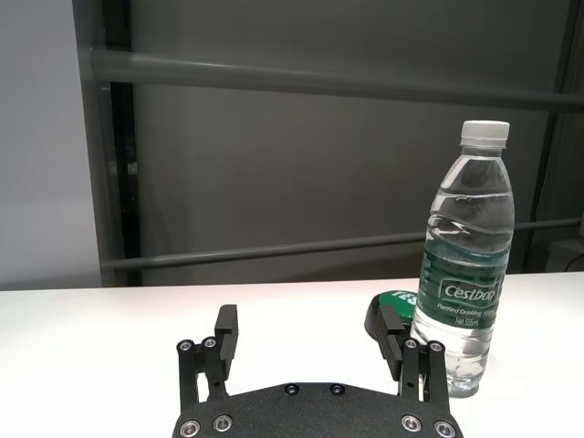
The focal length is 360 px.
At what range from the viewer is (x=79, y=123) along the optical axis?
444 mm

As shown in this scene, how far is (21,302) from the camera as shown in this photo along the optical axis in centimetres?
42.5

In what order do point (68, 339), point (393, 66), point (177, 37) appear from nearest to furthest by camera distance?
1. point (68, 339)
2. point (177, 37)
3. point (393, 66)

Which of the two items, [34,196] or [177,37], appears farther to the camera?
[177,37]

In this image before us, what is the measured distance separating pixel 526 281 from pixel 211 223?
67.9 centimetres

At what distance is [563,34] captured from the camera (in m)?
1.093

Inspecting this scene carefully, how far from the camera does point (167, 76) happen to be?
0.587m

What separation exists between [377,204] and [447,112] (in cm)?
34.0

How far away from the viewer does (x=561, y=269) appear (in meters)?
0.980

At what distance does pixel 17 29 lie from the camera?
400 mm

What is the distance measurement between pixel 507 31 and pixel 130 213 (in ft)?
3.822

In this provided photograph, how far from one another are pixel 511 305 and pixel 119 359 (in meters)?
0.479

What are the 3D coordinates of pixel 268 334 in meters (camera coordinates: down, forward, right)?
(0.126, 0.387, -0.022)

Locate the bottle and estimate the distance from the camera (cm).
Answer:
(464, 274), 27.5 cm

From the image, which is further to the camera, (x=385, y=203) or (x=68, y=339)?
(x=385, y=203)

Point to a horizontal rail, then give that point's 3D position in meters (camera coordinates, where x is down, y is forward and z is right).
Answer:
(319, 82), at (-0.257, 0.674, 0.058)

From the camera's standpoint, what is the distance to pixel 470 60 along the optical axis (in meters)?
1.021

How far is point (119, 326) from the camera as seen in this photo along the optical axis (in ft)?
1.273

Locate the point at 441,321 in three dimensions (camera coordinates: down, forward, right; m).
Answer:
(0.084, 0.291, 0.124)
